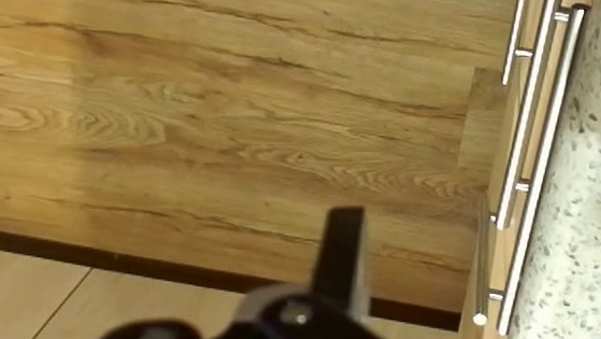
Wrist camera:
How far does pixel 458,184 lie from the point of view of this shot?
4.2 feet
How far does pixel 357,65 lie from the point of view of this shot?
4.0 feet
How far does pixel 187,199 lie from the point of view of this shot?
4.6 feet
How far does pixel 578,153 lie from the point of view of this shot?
1.0 feet
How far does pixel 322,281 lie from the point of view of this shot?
0.4 feet
